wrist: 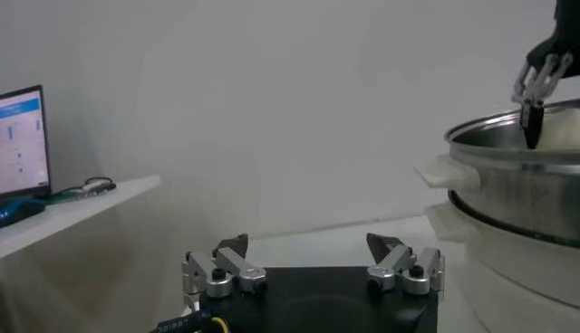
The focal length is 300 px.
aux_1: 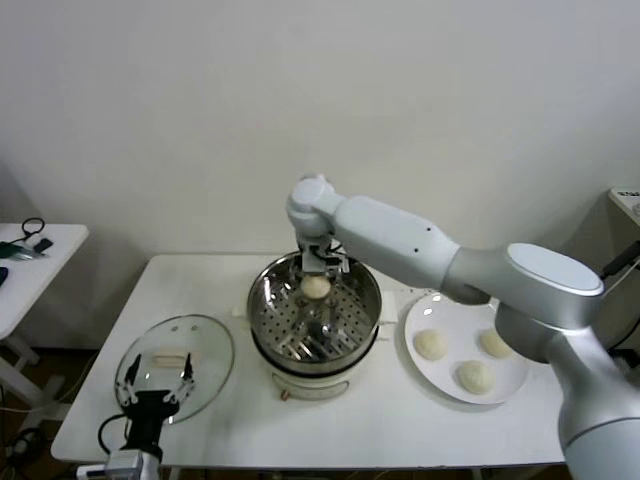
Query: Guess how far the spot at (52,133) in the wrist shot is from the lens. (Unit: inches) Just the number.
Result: 29.5
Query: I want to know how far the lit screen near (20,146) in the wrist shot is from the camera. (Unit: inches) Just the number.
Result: 25.8
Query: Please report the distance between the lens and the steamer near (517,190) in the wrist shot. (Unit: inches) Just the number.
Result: 9.5
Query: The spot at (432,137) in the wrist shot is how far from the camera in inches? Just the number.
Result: 24.7
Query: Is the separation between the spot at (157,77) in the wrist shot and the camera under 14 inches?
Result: No
